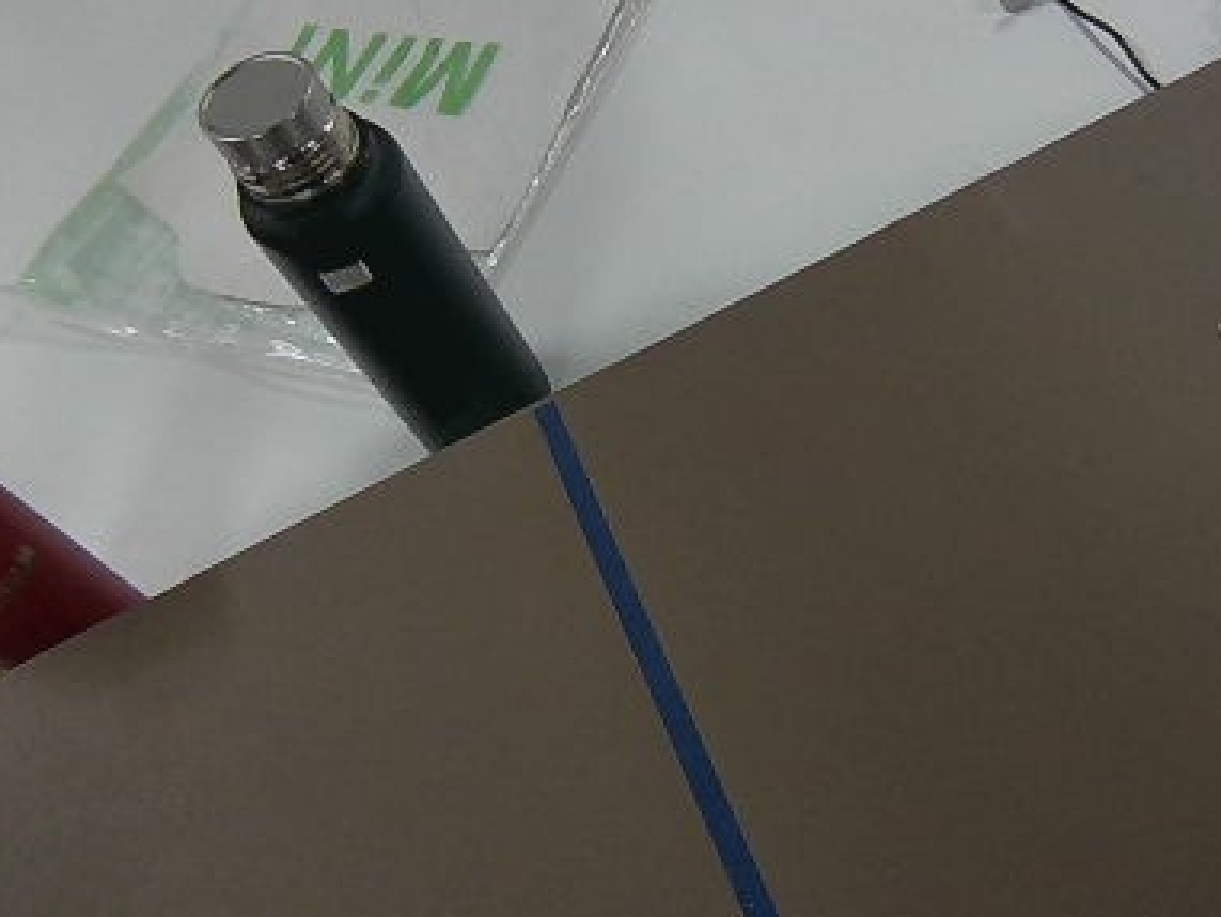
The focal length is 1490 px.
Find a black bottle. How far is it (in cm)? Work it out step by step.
Location: (386, 283)
Edge pixels: (296, 291), (433, 202)
Apparent size = sqrt((433 - 296)^2 + (291 - 202)^2) = 163 px
True size ≈ 6.6 cm
Distance = focal length * true size / apparent size = 1490 * 6.6 / 163 = 60.3 cm
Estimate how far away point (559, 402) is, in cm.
62.2
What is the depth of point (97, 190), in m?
0.92
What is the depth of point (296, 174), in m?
0.57
